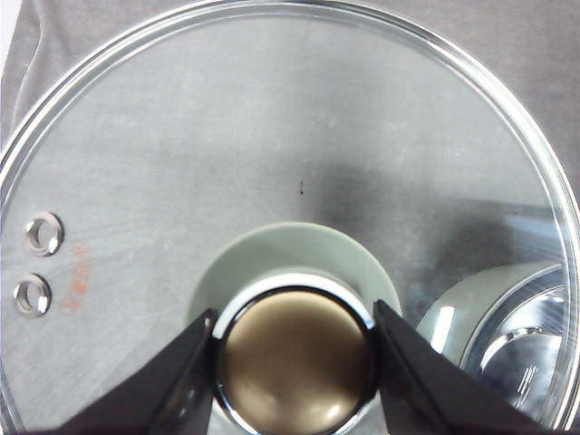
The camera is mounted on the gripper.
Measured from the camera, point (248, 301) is 0.097 m away.
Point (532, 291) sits 0.303 m from the camera.
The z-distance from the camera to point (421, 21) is 0.504 m.
